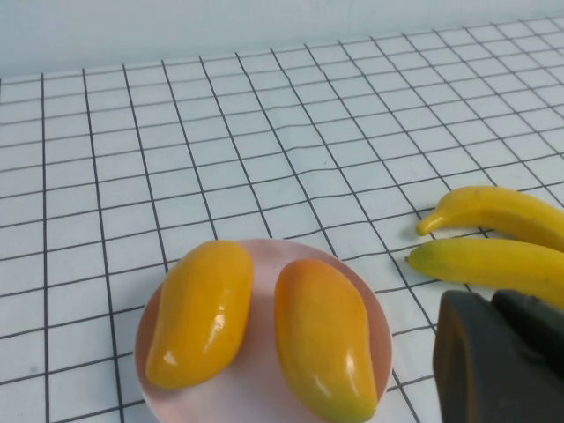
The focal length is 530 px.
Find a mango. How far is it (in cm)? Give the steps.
Location: (201, 313)
Edge pixels: (187, 387), (218, 240)
Apparent span = √((218 − 187)² + (387 − 240)²) = 150 px
Actual span ≈ 10.7 cm
Depth = focal length × actual span / apparent span = 530 × 10.7 / 150 = 37.8 cm
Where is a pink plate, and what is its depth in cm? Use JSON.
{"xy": [265, 388], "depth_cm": 37.6}
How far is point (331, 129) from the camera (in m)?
0.580
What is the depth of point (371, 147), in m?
0.560
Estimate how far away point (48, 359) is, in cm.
39.1
